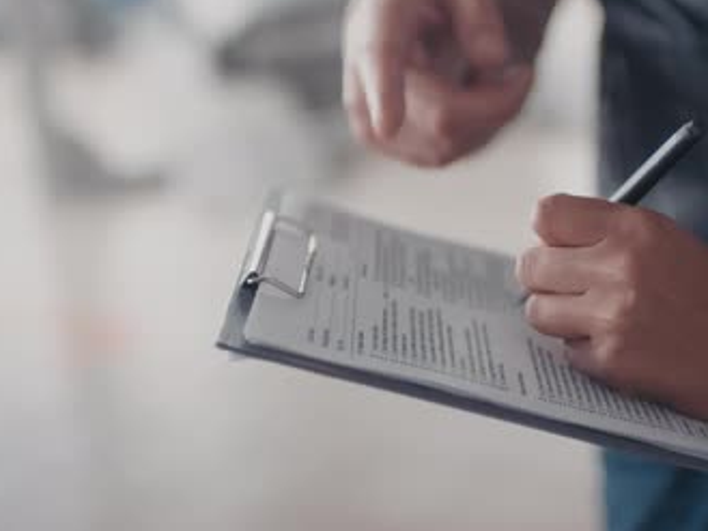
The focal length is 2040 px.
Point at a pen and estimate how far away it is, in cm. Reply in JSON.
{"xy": [653, 170], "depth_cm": 91.3}
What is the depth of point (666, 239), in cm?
86.1
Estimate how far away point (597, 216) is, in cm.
86.9
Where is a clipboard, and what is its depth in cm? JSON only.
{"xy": [291, 278], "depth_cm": 87.5}
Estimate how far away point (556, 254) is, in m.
0.87
